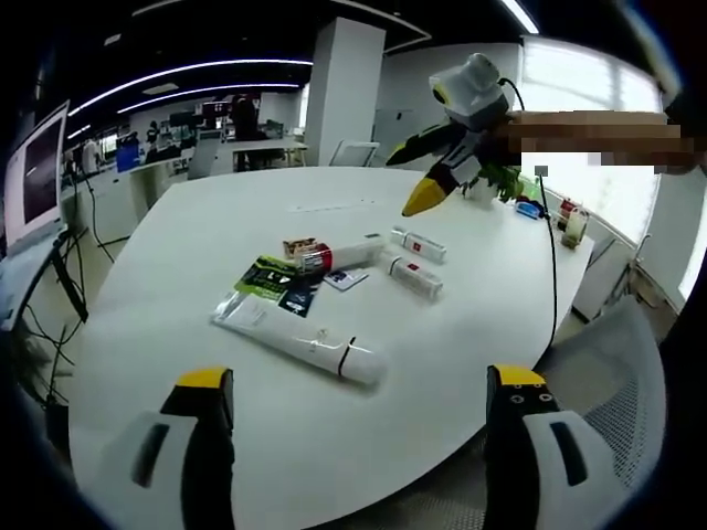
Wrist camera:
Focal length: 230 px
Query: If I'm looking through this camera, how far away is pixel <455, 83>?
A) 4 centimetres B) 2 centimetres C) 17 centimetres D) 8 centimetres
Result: C
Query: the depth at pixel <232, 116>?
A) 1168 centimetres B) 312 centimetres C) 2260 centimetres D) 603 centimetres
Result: B
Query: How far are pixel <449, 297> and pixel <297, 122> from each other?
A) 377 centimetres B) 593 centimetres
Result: B
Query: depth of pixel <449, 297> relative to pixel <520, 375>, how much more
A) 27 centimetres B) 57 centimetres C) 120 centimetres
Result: A
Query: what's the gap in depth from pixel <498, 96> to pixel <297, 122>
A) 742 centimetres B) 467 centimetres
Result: B
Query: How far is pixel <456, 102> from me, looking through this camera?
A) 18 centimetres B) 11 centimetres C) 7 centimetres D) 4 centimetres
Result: A
